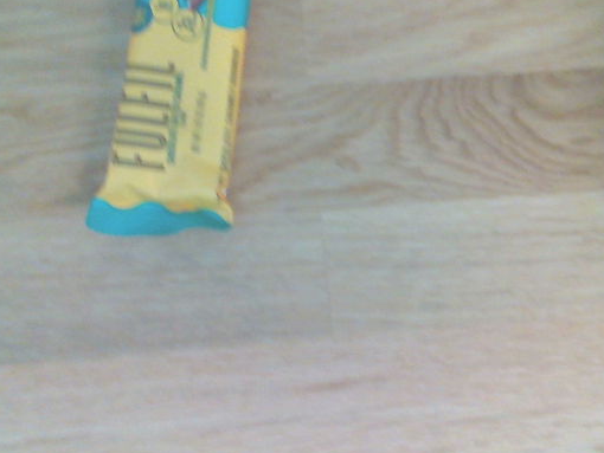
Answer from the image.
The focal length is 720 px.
Report the point-to-point distance between the surface at (23, 133) and the bar at (178, 84).
a. 6.8 cm
b. 1.6 cm
c. 0.8 cm
d. 3.3 cm
a
how far is the surface at (424, 98) from the surface at (0, 62) in real life
a. 11.0 cm
b. 41.9 cm
c. 17.2 cm
d. 26.8 cm
c
How far is the surface at (14, 239) from me, looking through this camera?
a. 28.8 cm
b. 16.3 cm
a
Is the surface at (23, 133) at less than 20 cm from the camera?
a. No
b. Yes
a
